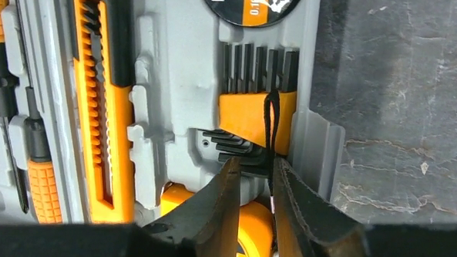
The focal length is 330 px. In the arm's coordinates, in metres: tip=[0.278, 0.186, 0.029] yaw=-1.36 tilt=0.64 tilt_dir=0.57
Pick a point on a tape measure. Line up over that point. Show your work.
Tape measure: at (255, 218)
Spot straight below the gripper: (259, 160)
Gap right in the image ~ -0.001 m
Gap up in the image ~ -0.026 m
Image right, in the arm's axes = (cos(yaw), sin(yaw)) = (cos(-1.36), sin(-1.36)) = (0.209, -0.978)
Image up, in the arm's axes = (-sin(yaw), cos(yaw)) = (0.978, 0.209)
Move = gap right * image right + gap up * image up = -0.001 * (0.209, -0.978) + (-0.026) * (0.978, 0.209) = (-0.026, -0.004) m
New position = tip + move = (0.278, 0.186) + (-0.026, -0.004) = (0.252, 0.182) m
Length of the move = sqrt((-0.026)**2 + (-0.004)**2) = 0.026 m
Lined up before moving (within 0.02 m)? 0.026 >= 0.02, so no
